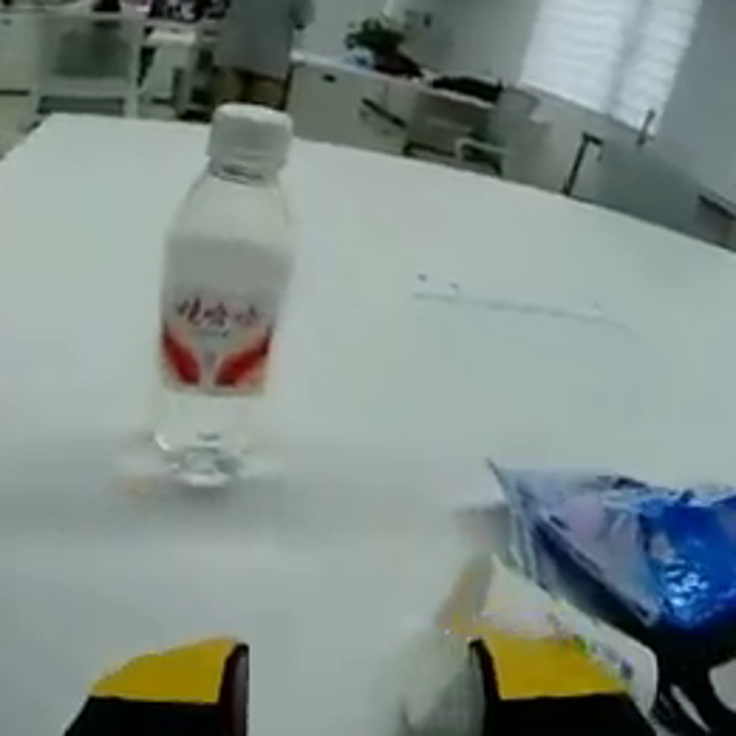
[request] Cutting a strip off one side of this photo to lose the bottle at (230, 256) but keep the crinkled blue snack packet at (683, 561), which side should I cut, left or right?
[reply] Left.
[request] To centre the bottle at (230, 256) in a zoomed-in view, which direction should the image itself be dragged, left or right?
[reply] Right.
